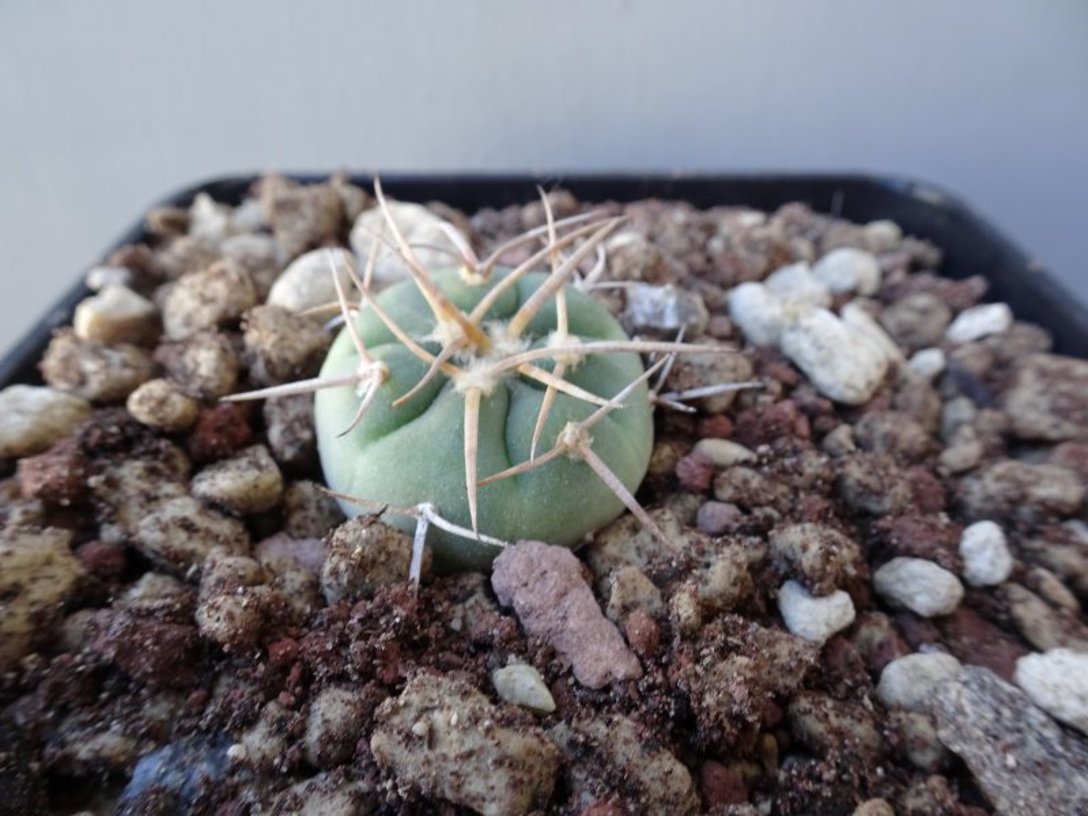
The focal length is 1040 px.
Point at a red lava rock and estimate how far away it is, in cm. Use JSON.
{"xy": [562, 611], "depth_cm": 6.1}
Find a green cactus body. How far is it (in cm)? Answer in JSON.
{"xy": [503, 435], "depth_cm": 6.4}
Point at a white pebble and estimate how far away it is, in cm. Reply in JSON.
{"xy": [412, 233], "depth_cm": 9.9}
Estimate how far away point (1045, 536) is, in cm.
7.4
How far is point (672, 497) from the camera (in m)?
0.07
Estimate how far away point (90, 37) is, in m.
0.11
